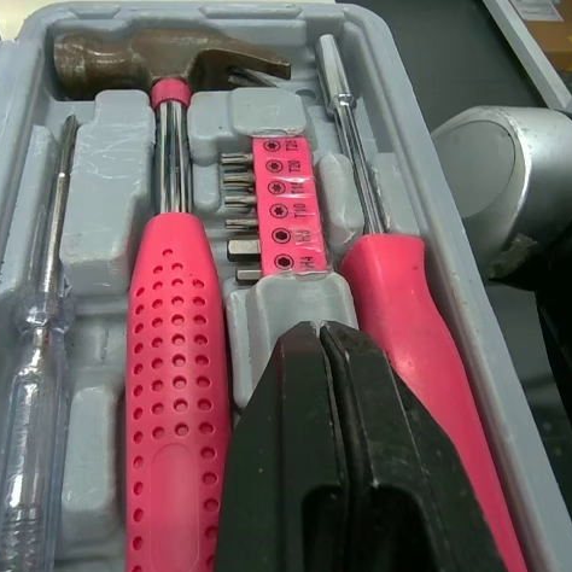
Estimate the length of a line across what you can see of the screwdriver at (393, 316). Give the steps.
Physical span ≈ 1.7 cm
Endpoints: (361, 327), (434, 303)
Span in pixels = √((434 − 361)² + (327 − 303)²) = 77 px
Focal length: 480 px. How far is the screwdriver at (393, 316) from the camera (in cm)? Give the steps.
Depth = focal length × physical span / span in pixels = 480 × 1.7 / 77 = 10.6 cm
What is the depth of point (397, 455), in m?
0.06
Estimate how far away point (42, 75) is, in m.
0.14
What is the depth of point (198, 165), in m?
0.13
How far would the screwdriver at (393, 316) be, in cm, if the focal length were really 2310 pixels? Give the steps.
Depth = focal length × physical span / span in pixels = 2310 × 1.7 / 77 = 51.0 cm
